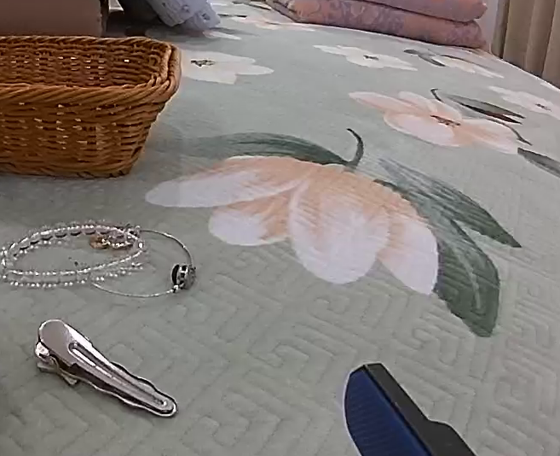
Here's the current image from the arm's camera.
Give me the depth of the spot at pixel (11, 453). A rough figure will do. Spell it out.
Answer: fourteen centimetres
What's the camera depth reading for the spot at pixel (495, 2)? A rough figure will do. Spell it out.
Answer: two hundred eighteen centimetres
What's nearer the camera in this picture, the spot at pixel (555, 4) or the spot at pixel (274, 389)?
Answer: the spot at pixel (274, 389)
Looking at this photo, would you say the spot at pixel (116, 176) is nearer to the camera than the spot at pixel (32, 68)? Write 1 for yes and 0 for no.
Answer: 1
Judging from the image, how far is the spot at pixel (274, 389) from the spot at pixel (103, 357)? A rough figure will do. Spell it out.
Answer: six centimetres
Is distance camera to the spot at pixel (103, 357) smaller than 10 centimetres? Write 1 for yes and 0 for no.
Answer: 0
